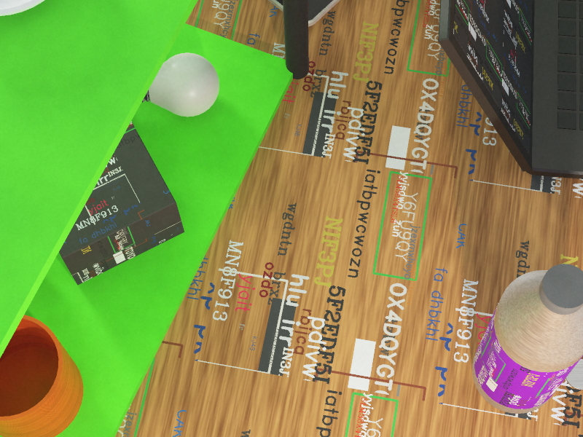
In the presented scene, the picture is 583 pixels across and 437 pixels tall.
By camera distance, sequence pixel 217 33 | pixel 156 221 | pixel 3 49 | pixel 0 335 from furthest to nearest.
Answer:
pixel 217 33 → pixel 156 221 → pixel 3 49 → pixel 0 335

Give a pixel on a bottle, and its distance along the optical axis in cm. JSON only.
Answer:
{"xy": [531, 339], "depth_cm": 73.9}

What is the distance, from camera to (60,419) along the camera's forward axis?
0.846 meters

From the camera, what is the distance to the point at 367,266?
92.7cm

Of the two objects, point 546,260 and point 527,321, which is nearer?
point 527,321

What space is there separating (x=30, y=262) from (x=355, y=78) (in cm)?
46.8

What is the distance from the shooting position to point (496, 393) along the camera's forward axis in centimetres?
84.7

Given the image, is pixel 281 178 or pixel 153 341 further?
pixel 281 178

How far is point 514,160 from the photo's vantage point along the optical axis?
0.963m

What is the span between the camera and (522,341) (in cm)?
74.4

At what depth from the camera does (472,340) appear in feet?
2.951

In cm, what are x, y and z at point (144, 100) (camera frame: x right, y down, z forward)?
(-13.0, -10.4, 98.4)

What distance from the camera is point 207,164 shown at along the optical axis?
0.957m

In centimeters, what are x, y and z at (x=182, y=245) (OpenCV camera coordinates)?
(-9.1, 2.2, 92.8)

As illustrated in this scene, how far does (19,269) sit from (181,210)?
1.130 ft

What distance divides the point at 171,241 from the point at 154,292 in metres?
0.047

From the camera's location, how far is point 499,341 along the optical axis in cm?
77.1

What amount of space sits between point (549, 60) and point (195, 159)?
1.071 feet
